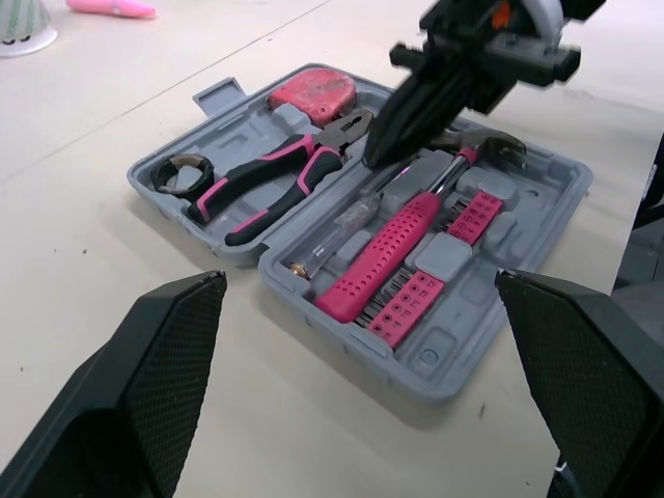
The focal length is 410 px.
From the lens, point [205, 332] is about 89 mm away.
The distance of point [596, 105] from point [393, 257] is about 262 mm.
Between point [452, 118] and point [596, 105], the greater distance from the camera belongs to point [596, 105].
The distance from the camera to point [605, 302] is 71 mm.
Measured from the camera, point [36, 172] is 310 mm away.
